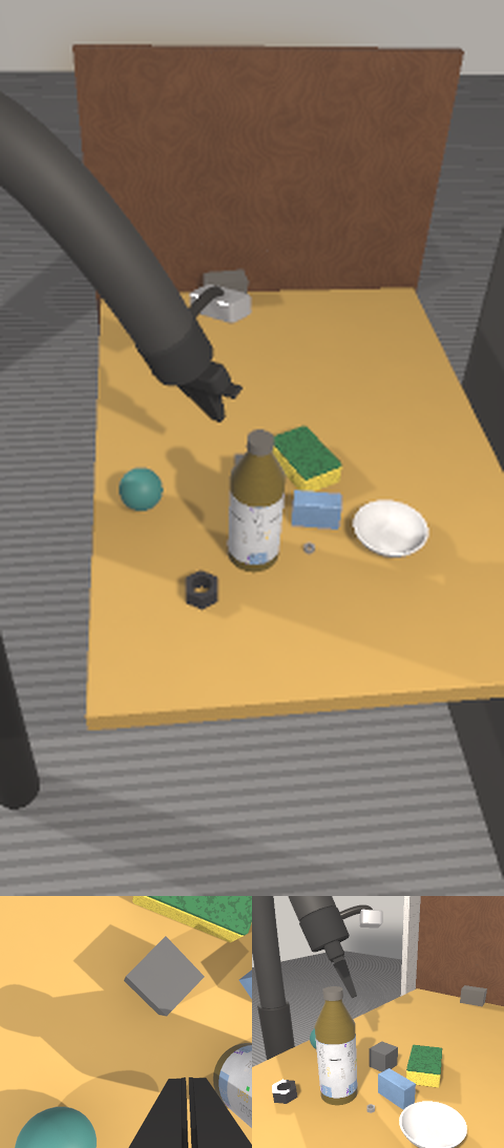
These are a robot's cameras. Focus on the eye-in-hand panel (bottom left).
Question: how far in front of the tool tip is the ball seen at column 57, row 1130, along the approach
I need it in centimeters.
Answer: 5.7 centimeters from the fingertips.

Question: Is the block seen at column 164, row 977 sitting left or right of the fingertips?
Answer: Pretty sure it's left.

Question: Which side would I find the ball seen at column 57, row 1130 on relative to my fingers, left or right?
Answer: The ball seen at column 57, row 1130? left.

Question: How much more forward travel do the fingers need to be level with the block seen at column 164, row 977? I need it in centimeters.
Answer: Roughly 11.7 centimeters.

